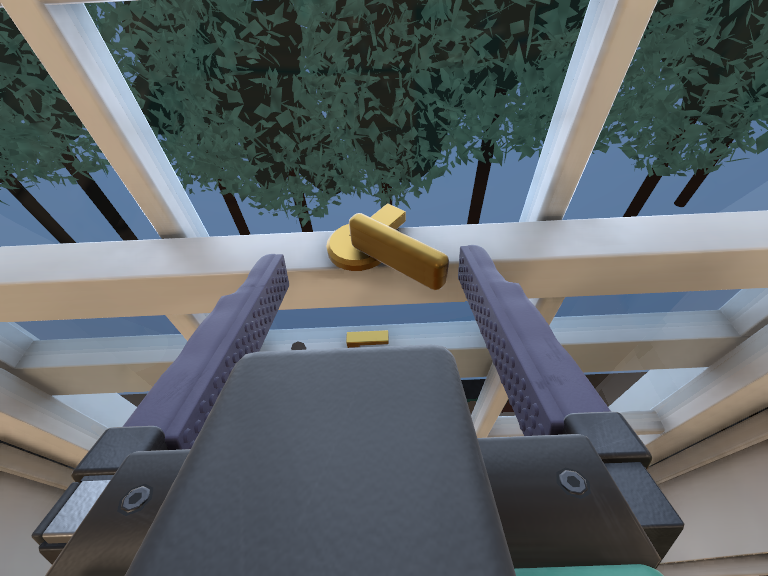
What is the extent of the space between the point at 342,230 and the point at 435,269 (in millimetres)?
67

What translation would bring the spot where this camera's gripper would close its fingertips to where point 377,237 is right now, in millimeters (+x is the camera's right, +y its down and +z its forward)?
(2, -13, -3)

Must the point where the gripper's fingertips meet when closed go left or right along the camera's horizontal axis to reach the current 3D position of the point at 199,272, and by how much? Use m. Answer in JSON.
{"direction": "left", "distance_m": 0.094}

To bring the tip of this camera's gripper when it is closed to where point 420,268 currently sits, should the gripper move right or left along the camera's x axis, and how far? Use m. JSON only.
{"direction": "right", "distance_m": 0.022}

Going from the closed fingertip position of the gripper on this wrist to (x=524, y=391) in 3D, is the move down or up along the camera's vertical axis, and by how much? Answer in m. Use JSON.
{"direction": "down", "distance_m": 0.037}

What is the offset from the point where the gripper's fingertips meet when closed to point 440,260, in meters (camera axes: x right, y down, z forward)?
(0.030, -0.001, -0.016)

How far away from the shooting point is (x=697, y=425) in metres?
0.399

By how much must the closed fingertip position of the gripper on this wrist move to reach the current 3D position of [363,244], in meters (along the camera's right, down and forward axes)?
(-0.005, -0.011, 0.008)

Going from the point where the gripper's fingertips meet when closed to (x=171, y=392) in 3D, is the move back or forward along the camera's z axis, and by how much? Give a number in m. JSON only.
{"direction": "back", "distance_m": 0.080}

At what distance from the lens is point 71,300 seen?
0.203m

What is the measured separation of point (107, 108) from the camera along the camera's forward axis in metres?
0.163

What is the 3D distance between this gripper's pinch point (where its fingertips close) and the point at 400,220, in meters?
0.047

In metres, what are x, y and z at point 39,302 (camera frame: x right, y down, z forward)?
(-0.197, 0.008, 0.203)

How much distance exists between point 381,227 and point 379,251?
12 mm

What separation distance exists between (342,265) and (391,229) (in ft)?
0.112

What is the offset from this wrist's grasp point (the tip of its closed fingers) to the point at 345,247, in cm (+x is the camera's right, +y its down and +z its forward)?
(-1.5, -1.1, 1.9)

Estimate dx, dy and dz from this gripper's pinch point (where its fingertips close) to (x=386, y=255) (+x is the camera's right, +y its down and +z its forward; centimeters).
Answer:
(0.7, -0.5, 0.1)

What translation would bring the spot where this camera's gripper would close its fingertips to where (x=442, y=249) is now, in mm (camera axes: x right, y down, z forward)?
(38, -11, 27)

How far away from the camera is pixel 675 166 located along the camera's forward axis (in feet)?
15.674

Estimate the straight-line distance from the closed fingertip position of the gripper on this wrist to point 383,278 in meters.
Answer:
0.029
